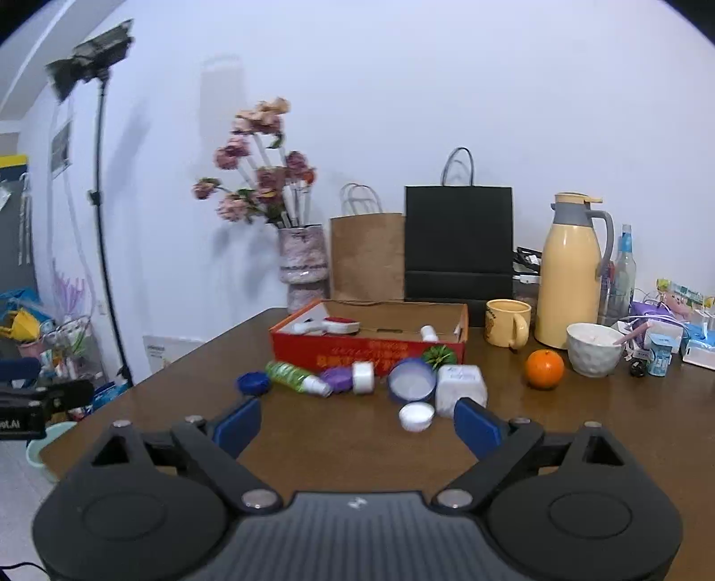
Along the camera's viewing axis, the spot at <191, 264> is 1108 mm out.
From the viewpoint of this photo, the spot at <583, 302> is 547 mm away.
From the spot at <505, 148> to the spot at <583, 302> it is 445 mm.
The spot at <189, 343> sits 1220 mm from the camera.
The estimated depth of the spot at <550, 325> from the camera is 600 mm.
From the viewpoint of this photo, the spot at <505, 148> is 710 mm away.
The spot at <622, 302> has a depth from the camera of 665 mm.
